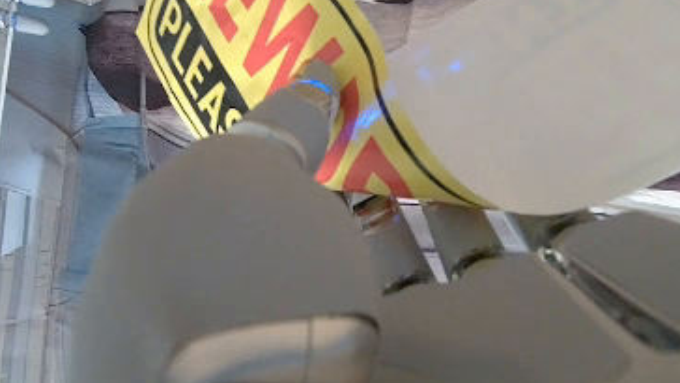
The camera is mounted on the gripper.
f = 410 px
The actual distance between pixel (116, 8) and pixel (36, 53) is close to 20.8 cm.
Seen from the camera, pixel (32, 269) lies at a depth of 82.2 cm.
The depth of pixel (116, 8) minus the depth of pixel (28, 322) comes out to -13.7 cm.
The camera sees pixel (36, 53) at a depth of 76.8 cm.
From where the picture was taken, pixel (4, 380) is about 81.0 cm away.
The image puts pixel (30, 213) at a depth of 80.6 cm.
